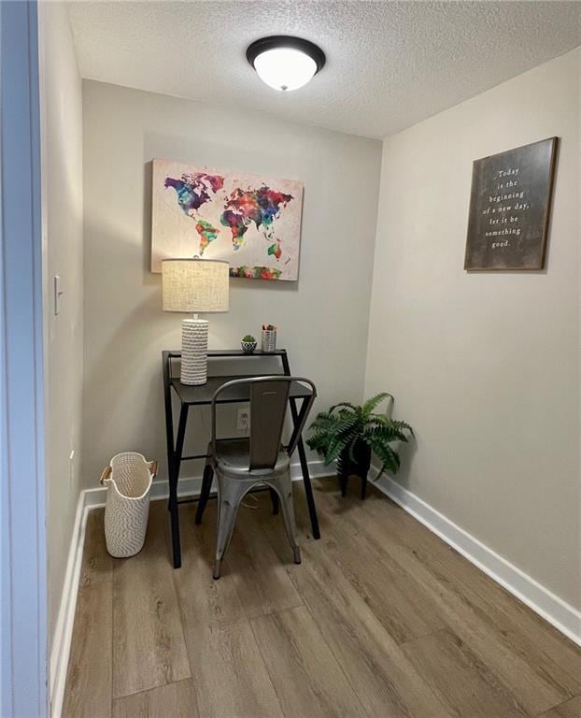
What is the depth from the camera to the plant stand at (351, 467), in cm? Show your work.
Opposite edges: (367, 444), (361, 498)
Actual size parallel to the image plane ≈ 31.8 cm
Size in the image = √((367 − 361)² + (498 − 444)²) = 54 px
Focal length ≈ 430 px
Distance from the camera = focal length × actual size / size in the image = 430 × 31.8 / 54 = 253.2 cm
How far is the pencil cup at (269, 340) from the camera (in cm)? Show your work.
Opposite edges: (268, 328), (268, 352)
Actual size parallel to the image plane ≈ 13.1 cm
Size in the image = 352 − 328 = 24 px
Distance from the camera = focal length × actual size / size in the image = 430 × 13.1 / 24 = 234.7 cm
